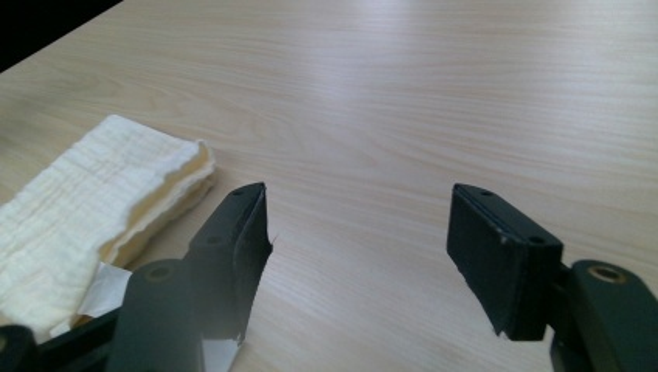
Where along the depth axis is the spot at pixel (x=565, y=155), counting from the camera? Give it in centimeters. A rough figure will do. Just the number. 20
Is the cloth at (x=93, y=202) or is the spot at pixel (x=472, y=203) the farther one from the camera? cloth at (x=93, y=202)
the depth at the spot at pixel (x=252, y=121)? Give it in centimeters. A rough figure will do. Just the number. 28
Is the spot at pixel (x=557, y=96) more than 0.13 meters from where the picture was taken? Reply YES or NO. YES
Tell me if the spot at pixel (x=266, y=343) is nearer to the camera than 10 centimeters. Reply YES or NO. NO
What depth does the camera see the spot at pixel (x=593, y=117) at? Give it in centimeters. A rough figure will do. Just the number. 21
